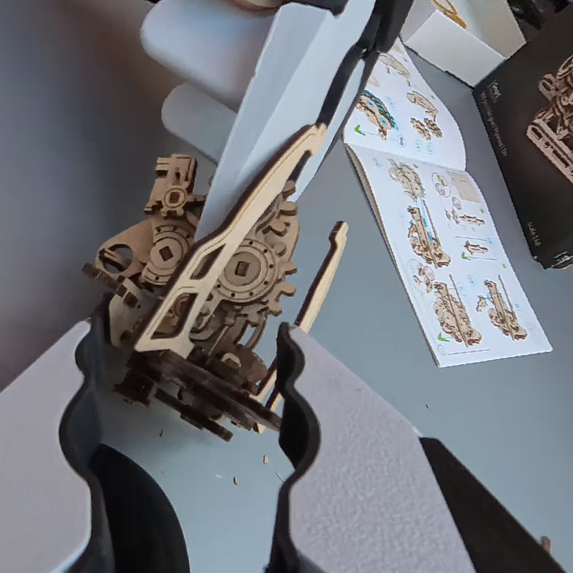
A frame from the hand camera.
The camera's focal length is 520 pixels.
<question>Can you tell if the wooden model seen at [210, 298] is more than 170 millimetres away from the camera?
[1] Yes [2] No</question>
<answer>[2]</answer>
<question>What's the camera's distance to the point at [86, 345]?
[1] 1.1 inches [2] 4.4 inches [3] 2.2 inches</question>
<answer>[2]</answer>
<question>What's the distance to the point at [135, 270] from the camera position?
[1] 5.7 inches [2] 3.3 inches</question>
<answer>[1]</answer>
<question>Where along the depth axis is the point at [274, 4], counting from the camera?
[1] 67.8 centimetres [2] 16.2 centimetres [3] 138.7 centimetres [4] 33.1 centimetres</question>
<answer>[2]</answer>
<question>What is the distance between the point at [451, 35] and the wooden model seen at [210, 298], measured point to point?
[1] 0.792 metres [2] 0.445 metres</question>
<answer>[2]</answer>
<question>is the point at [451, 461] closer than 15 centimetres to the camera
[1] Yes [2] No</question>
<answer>[1]</answer>
